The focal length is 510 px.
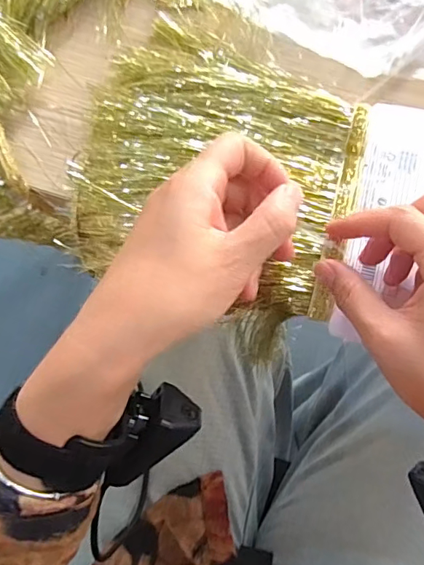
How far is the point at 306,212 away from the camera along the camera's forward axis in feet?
1.02

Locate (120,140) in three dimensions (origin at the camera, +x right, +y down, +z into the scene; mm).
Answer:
(-58, -92, 335)

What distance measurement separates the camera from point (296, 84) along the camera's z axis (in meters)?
0.34

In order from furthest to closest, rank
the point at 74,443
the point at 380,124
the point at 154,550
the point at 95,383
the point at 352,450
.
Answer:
the point at 352,450 > the point at 154,550 > the point at 380,124 > the point at 74,443 > the point at 95,383

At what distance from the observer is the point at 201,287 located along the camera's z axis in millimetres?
240

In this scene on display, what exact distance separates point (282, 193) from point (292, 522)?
0.35 meters

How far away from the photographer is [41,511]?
10.47 inches

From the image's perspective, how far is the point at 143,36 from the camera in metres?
0.40

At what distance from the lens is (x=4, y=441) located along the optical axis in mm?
263

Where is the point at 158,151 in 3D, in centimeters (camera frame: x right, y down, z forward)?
(-3.3, -8.4, 33.0)

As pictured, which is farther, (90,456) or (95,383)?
(90,456)

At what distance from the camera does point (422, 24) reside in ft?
1.19

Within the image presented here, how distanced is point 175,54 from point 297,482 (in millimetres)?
410

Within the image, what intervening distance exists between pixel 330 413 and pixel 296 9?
0.40 meters

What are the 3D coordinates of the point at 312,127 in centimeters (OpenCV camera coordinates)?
(6.7, -10.1, 32.9)

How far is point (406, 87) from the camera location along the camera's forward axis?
36.2 centimetres

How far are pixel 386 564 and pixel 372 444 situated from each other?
4.13 inches

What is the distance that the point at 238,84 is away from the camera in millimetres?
339

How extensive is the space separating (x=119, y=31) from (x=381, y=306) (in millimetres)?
296

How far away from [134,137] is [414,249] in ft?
0.62

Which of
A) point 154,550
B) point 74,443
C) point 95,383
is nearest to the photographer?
point 95,383

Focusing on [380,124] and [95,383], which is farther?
[380,124]

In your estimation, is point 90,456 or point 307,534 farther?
point 307,534
